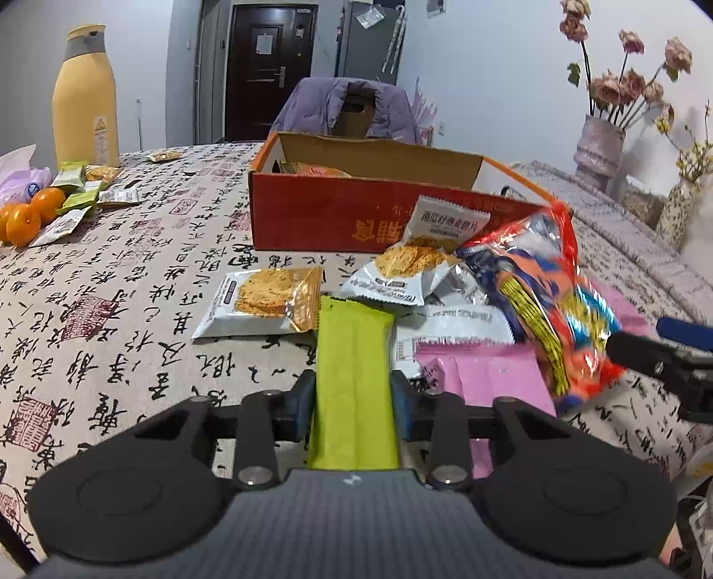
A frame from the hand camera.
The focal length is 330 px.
[request] How far off is the spot at pixel <429, 254> from whoever took this picture? (in inches) Number only.
[reply] 9.1
[request] At which pixel can you see a calligraphy-print tablecloth, and how far away, in inches?
[reply] <111, 290>, 8.3 inches
[request] farther from camera: the spot at pixel <403, 209> than the spot at pixel <156, 139>? Write 1 for yes and 0 for no.
[reply] 0
[request] Point to an open red cardboard box, then give the depth in inches.
[reply] <356, 214>, 10.7 inches
[request] Can you see a long lime-green foil snack packet? Write 1 for yes and 0 for no.
[reply] 1
